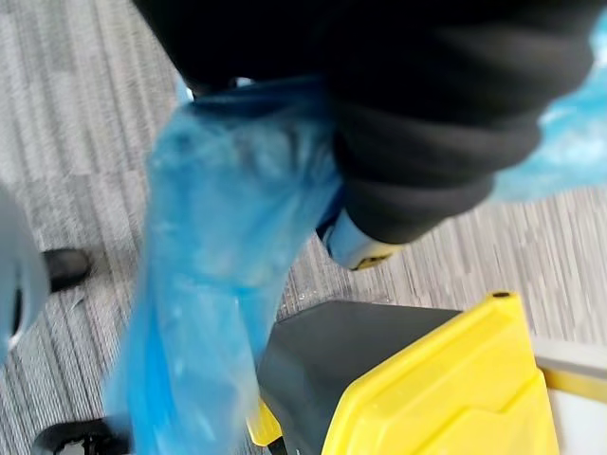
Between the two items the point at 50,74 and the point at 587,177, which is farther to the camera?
the point at 50,74

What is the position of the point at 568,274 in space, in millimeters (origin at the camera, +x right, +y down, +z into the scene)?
(1157, 179, 1314)

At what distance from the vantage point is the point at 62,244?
1.623 ft

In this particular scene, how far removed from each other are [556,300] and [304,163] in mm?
1584

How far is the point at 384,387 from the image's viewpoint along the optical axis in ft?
0.839

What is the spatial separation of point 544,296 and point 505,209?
417 millimetres

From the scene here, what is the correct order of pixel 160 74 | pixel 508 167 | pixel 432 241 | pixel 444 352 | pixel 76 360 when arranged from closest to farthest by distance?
pixel 508 167 → pixel 444 352 → pixel 76 360 → pixel 160 74 → pixel 432 241

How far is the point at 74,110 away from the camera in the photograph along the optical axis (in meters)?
0.513

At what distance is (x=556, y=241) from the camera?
128.3 cm

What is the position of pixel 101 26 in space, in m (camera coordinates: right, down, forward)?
(-0.403, -0.397, 0.540)

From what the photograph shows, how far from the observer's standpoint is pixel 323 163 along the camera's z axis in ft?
0.270

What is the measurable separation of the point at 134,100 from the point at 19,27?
20.6 cm

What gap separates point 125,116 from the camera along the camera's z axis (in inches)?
21.61

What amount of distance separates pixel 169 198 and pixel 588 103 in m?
0.105

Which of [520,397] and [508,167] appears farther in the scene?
[520,397]

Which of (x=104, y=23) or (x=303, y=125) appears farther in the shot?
(x=104, y=23)

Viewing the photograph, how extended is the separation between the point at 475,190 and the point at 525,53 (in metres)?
0.025

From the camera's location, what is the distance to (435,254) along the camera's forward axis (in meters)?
0.922

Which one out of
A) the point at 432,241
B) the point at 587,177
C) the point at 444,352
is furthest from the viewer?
the point at 432,241

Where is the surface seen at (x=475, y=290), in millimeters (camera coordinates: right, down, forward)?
(557, 191, 995)

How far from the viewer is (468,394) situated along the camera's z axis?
28.1 centimetres

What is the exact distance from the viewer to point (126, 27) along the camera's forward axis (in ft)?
1.835
